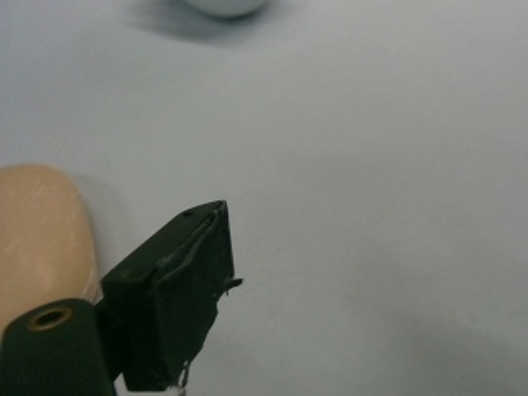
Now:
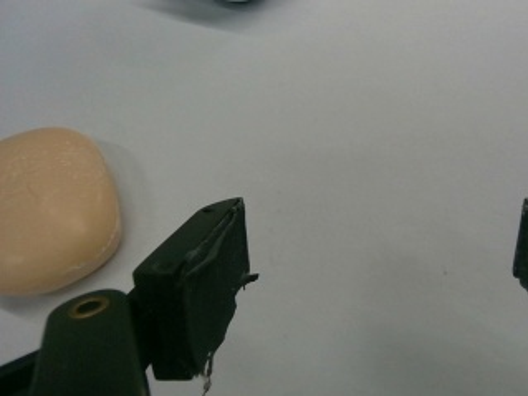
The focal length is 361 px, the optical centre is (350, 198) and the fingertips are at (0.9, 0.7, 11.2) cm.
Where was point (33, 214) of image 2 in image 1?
out of view
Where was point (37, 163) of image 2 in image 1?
[0, 207]
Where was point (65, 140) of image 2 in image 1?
[35, 178]
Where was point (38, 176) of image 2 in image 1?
[3, 223]
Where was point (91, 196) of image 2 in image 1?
[61, 243]
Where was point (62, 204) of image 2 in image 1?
[25, 256]
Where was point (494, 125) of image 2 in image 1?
[508, 129]
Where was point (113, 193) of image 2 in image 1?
[88, 236]
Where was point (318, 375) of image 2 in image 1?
out of view
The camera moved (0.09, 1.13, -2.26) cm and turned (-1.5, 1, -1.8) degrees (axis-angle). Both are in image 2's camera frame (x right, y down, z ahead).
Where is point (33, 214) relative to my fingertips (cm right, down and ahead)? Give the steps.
Match in image 1: out of view, so can't triangulate
Estimated depth ≈ 14.6 cm
Right of the camera = (x − centre x) × depth ÷ focal length = (33 − 350) × 14.6 ÷ 361 = -12.8 cm
Down from the camera = (y − centre y) × depth ÷ focal length = (214 − 198) × 14.6 ÷ 361 = 0.6 cm
Offset = (right, down, depth) − fingertips = (-12.8, 0.6, 14.6) − (0.9, 0.7, 11.2) = (-13.7, -0.1, 3.4) cm
Between the fingers? no
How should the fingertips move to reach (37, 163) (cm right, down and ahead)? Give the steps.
Match in image 1: (0, 207)
Lens distortion: small
Without the rotation = (0, 207) rotated by (1.5, -1, 1.8) degrees = (-12, 186)
Parallax in x = -12 − 37 = -49 px
Pixels from centre = -12 − 350 = -362 px
Depth = (focal length × move right − pixels from centre × move ahead) ÷ parallax = (361 × 0.09 − (-362) × (-2.26)) ÷ (-49) = (32.49 − 818.12) ÷ (-49) = -785.63 ÷ (-49) = 16.0 cm
Right of the camera = (x − centre x) × depth ÷ focal length = (37 − 350) × 16.0 ÷ 361 = -13.9 cm
Down from the camera = (y − centre y) × depth ÷ focal length = (163 − 198) × 16.0 ÷ 361 = -1.6 cm
Offset = (right, down, depth) − fingertips = (-13.9, -1.6, 16.0) − (0.9, 0.7, 11.2) = (-14.8, -2.3, 4.8) cm
Between the fingers? no
